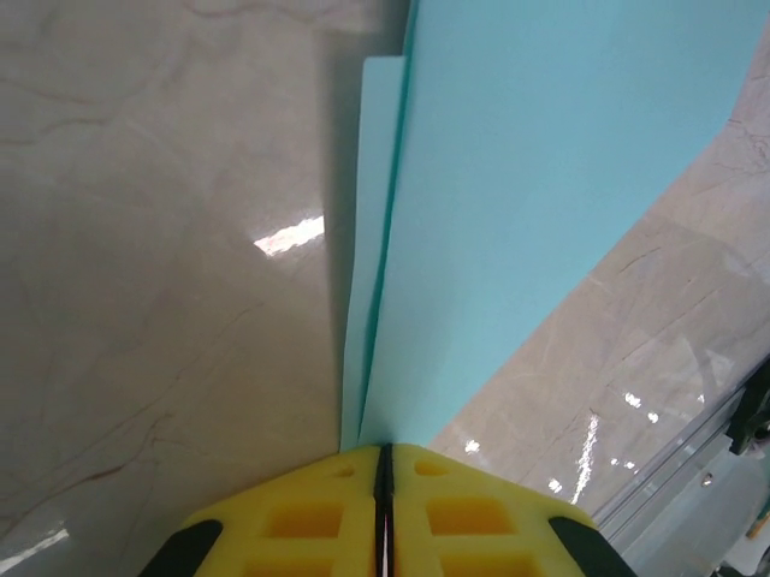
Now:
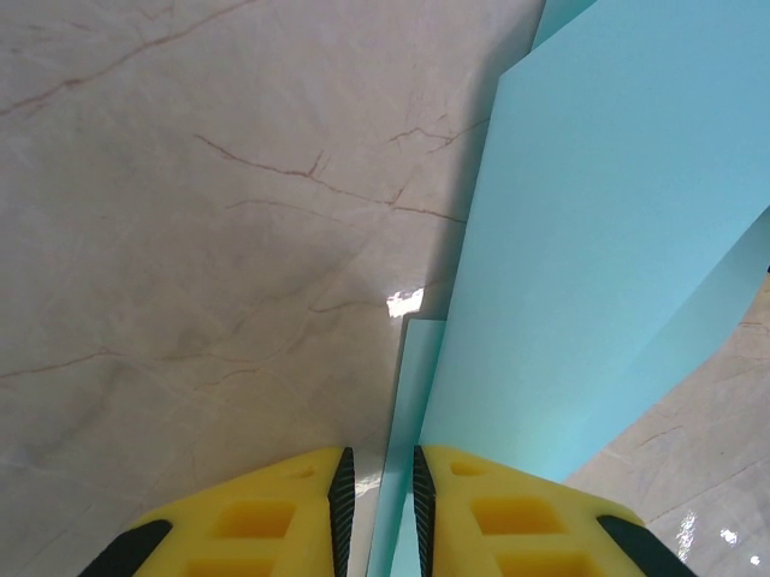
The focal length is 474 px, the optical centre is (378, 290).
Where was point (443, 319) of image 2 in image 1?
[401, 63]
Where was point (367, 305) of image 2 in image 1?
[283, 20]
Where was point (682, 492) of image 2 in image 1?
[652, 325]
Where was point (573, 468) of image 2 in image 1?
[556, 299]
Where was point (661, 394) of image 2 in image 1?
[645, 207]
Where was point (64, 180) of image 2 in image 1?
out of view
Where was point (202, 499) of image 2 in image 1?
on the gripper
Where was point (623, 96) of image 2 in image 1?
out of view
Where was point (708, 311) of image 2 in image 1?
[700, 97]
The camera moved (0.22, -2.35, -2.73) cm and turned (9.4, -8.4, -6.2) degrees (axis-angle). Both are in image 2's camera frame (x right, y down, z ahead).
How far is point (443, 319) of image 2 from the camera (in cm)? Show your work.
Match in image 1: (401, 63)
Lens distortion: small
Corrected for the turn = (401, 63) rotated by (-9.4, 8.4, 6.2) degrees = (488, 156)
Shift in y = 156 - 319 = -163 px
Pixels from centre = 156 - 290 = -134 px
Depth = (focal length * move down - pixels from centre * move ahead) / shift = (474 * (-2.35) - (-134) * (-2.73)) / (-163) = (-1113.9 - 365.82) / (-163) = -1479.72 / (-163) = 9.1 cm
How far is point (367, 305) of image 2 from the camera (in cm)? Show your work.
Match in image 1: (283, 20)
Lens distortion: small
Corrected for the turn = (283, 20) rotated by (-9.4, 8.4, 6.2) degrees = (381, 114)
Shift in y = 114 - 305 = -191 px
Pixels from centre = 114 - 290 = -176 px
Depth = (focal length * move down - pixels from centre * move ahead) / shift = (474 * (-2.35) - (-176) * (-2.73)) / (-191) = (-1113.9 - 480.48) / (-191) = -1594.38 / (-191) = 8.3 cm
